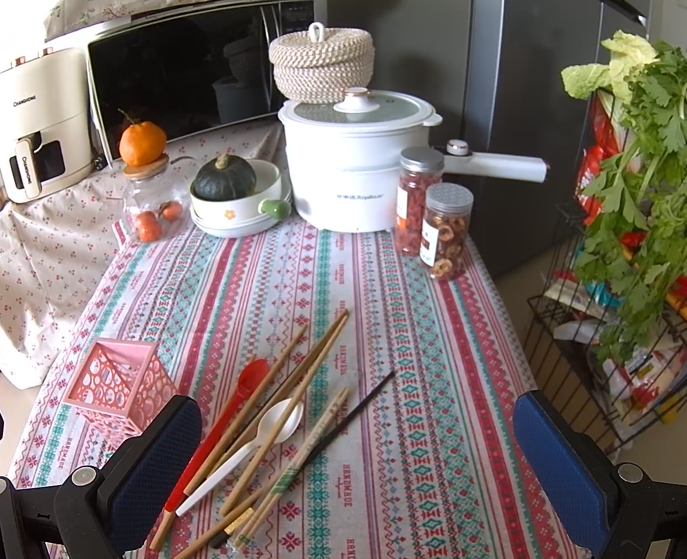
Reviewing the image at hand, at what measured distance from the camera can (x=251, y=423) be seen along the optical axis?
0.328 metres

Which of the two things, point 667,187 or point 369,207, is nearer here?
point 667,187

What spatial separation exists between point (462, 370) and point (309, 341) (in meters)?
0.176

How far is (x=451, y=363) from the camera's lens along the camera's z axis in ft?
1.260

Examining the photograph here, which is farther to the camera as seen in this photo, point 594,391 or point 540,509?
point 594,391

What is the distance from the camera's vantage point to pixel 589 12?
0.551m

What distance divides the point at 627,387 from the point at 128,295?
724 mm

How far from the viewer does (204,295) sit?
480 millimetres

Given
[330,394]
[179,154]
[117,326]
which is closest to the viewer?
[330,394]

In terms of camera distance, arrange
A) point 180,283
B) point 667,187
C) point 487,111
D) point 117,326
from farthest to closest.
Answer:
point 487,111 → point 180,283 → point 117,326 → point 667,187

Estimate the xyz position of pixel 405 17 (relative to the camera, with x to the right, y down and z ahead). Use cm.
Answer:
(12.7, -56.8, 64.3)

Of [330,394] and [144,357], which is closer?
[144,357]

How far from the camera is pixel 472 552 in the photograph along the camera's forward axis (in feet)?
0.728

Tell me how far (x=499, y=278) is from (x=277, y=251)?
633 mm

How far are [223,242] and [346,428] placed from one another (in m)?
0.371

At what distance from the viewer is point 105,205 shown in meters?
0.656

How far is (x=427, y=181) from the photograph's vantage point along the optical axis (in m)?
0.454

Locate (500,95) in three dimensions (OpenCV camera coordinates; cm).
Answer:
(28.2, -33.7, 56.7)

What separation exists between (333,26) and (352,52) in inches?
15.72

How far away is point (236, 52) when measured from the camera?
60.0cm

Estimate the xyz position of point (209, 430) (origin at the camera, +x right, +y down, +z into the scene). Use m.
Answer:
(-0.133, 0.147, 0.323)

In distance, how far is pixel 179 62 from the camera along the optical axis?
0.552 metres

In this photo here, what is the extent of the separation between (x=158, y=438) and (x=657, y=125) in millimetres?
329
